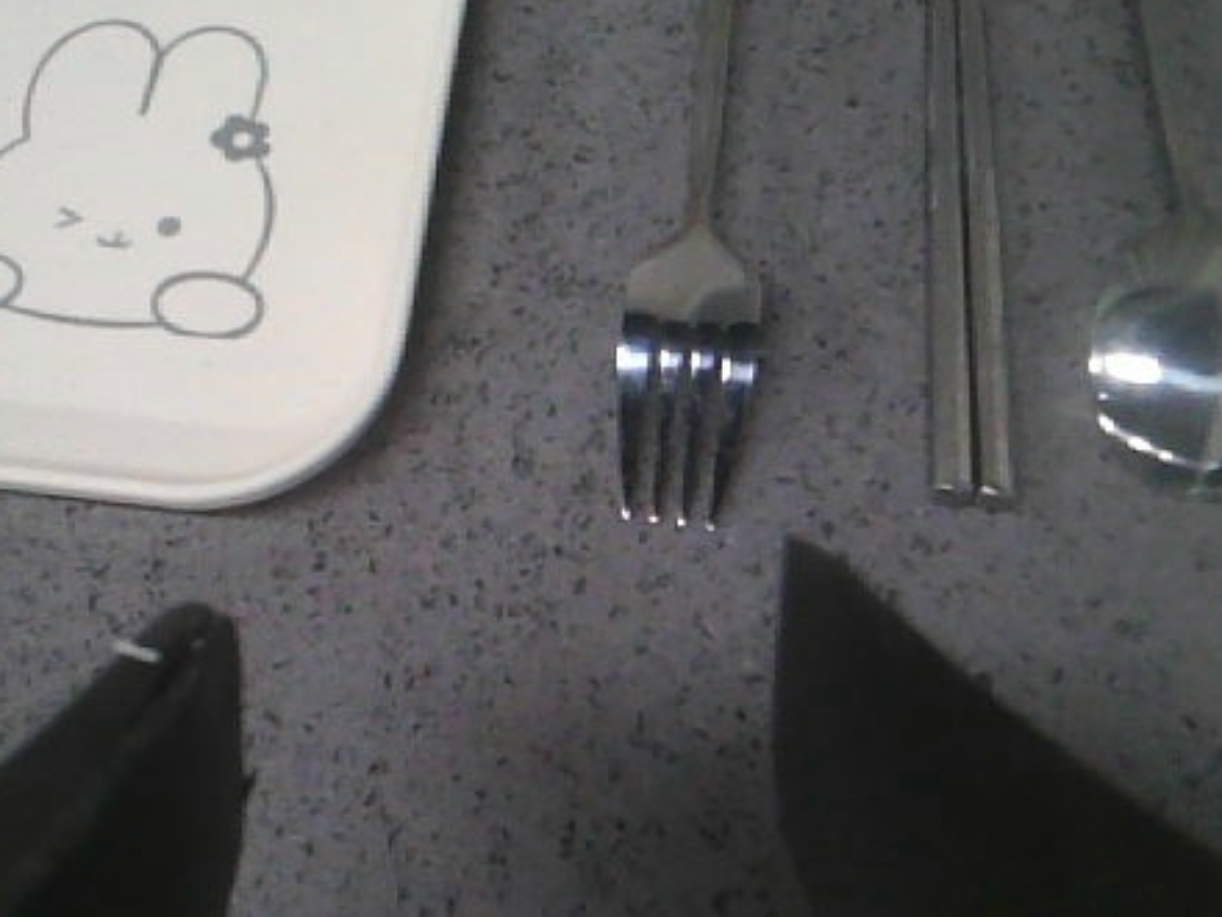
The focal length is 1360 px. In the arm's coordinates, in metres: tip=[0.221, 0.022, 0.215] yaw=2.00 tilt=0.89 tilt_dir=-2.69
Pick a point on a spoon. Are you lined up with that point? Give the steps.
Spoon: pixel (1198, 334)
Going straight down, the gripper lands at: (547, 883)
Gap right in the image ≈ 0.117 m
Gap up in the image ≈ 0.086 m
Image right, in the arm's axes = (cos(yaw), sin(yaw)) = (cos(2.00), sin(2.00)) = (-0.416, 0.909)
Image up, in the arm's axes = (-sin(yaw), cos(yaw)) = (-0.909, -0.416)
Move = gap right × image right + gap up × image up = 0.117 × (-0.416, 0.909) + 0.086 × (-0.909, -0.416) = (-0.127, 0.071) m
New position = tip + move = (0.221, 0.022) + (-0.127, 0.071) = (0.094, 0.093) m
Distance to move = √((-0.127)² + 0.071²) = 0.145 m
Lined up (within 0.02 m)? 0.145 ≥ 0.02, so no
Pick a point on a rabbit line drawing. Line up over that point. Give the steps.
Rabbit line drawing: pixel (123, 212)
Going straight down, the gripper lands at: (547, 883)
Gap right in the image ≈ -0.078 m
Gap up in the image ≈ 0.121 m
Image right, in the arm's axes = (cos(yaw), sin(yaw)) = (cos(2.00), sin(2.00)) = (-0.416, 0.909)
Image up, in the arm's axes = (-sin(yaw), cos(yaw)) = (-0.909, -0.416)
Move = gap right × image right + gap up × image up = -0.078 × (-0.416, 0.909) + 0.121 × (-0.909, -0.416) = (-0.078, -0.121) m
New position = tip + move = (0.221, 0.022) + (-0.078, -0.121) = (0.143, -0.099) m
Distance to move = √((-0.078)² + (-0.121)²) = 0.144 m
Already lined up (within 0.02 m)? 0.144 ≥ 0.02, so no
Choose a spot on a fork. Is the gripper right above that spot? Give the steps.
Fork: pixel (692, 315)
Going straight down, the gripper lands at: (547, 883)
Gap right in the image ≈ 0.029 m
Gap up in the image ≈ 0.090 m
Image right, in the arm's axes = (cos(yaw), sin(yaw)) = (cos(2.00), sin(2.00)) = (-0.416, 0.909)
Image up, in the arm's axes = (-sin(yaw), cos(yaw)) = (-0.909, -0.416)
Move = gap right × image right + gap up × image up = 0.029 × (-0.416, 0.909) + 0.090 × (-0.909, -0.416) = (-0.094, -0.011) m
New position = tip + move = (0.221, 0.022) + (-0.094, -0.011) = (0.127, 0.011) m
Distance to move = √((-0.094)² + (-0.011)²) = 0.095 m
Lined up (within 0.02 m)? 0.095 ≥ 0.02, so no
